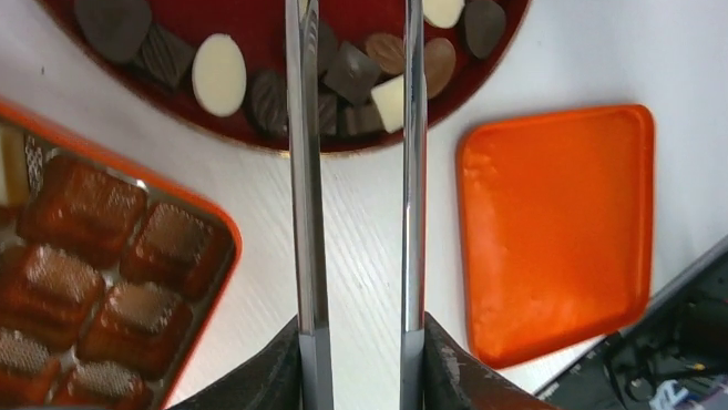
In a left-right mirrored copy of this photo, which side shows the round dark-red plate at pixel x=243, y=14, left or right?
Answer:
right
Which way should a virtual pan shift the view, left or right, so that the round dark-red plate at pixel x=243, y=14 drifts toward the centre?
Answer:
left
